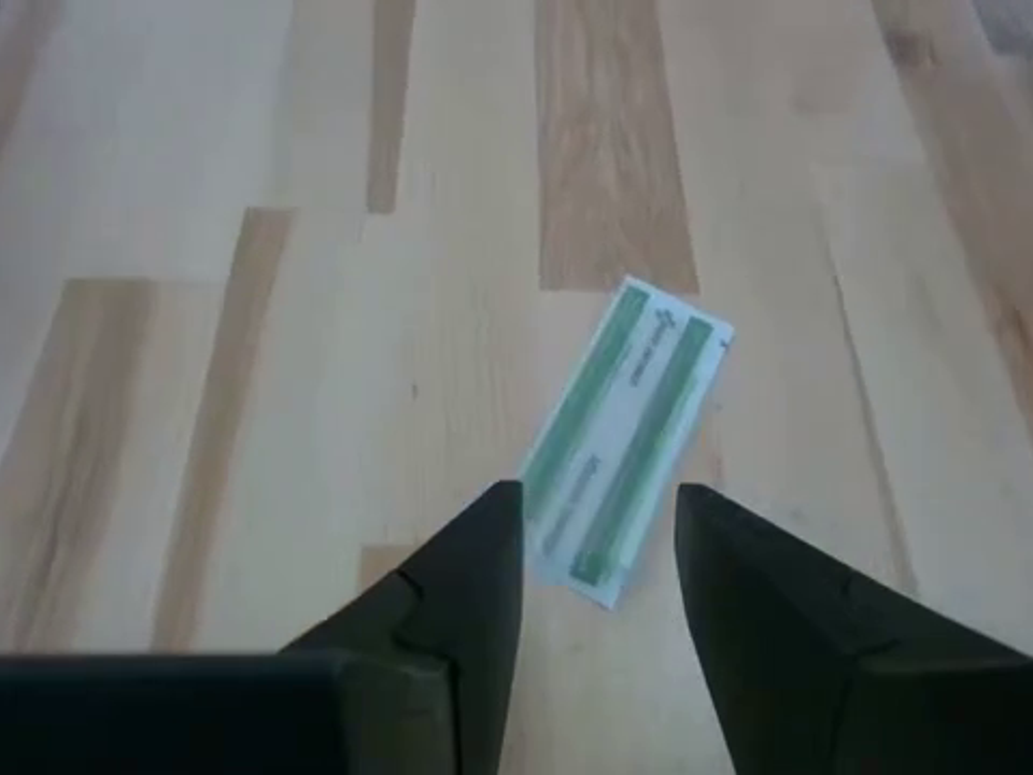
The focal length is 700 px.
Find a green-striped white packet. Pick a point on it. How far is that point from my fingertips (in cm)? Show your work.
Where the fingertips would meet: pixel (603, 509), depth ≈ 10.9 cm
Green-striped white packet: pixel (616, 431), depth ≈ 18.4 cm
Forward = object depth - fingertip depth = 18.4 - 10.9 = 7.5 cm
Right of the fingertips ≈ 1.1 cm
Down from the fingertips ≈ -0.8 cm
Total distance = √(forward² + right² + down²) = √(7.5² + 1.1² + (-0.8)²) = 7.6 cm
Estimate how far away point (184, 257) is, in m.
0.202
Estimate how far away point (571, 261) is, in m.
0.209
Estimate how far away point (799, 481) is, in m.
0.181
